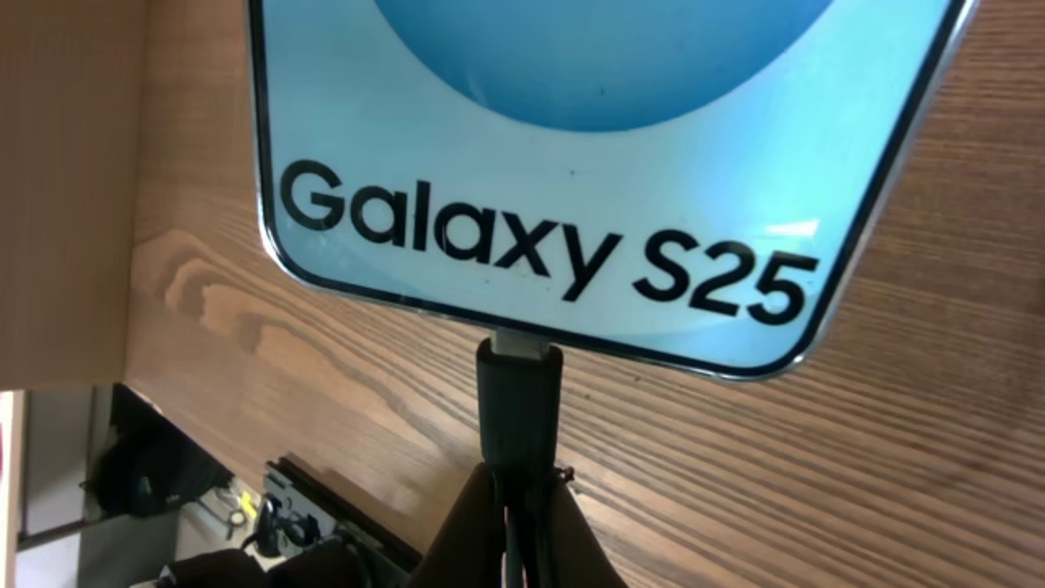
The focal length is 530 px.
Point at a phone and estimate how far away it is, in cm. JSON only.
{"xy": [585, 172], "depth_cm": 5.6}
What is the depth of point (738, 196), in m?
0.054
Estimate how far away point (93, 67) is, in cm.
64.0
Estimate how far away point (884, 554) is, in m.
0.239
